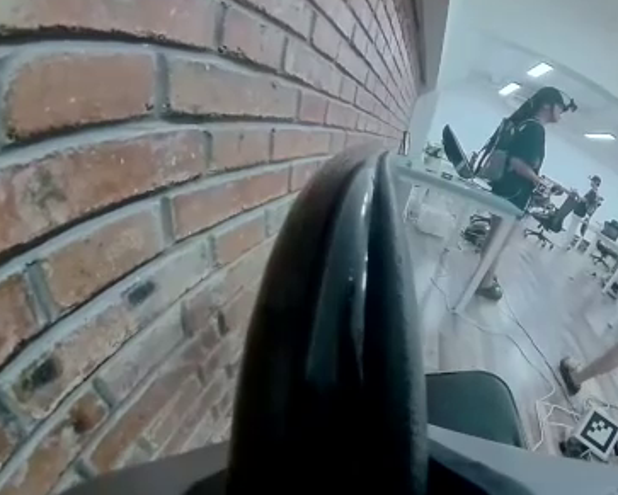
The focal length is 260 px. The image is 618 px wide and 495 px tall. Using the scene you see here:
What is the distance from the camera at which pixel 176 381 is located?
0.927 feet

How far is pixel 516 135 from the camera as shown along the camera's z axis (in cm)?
126.1

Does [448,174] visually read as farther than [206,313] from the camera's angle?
Yes

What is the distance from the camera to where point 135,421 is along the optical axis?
220 mm

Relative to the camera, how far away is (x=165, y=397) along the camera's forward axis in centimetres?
26.6

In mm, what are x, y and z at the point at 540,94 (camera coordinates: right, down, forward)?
(1361, -1055, 1148)

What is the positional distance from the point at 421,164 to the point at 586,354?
2058 mm

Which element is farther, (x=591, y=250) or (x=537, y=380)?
(x=591, y=250)

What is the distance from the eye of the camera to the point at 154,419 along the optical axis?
247 mm

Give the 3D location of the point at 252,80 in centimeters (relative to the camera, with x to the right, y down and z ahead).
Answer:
(-6.7, -18.8, 27.8)

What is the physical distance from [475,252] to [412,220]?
812mm

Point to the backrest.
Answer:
[324,381]

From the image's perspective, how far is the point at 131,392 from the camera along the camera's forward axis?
0.708ft

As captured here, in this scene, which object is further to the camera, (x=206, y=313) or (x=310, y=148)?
(x=310, y=148)

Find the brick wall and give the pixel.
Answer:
[34, 177]

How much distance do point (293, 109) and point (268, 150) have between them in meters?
0.082

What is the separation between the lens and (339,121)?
22.52 inches

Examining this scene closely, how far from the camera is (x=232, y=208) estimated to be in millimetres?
323

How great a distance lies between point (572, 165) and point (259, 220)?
17.536ft
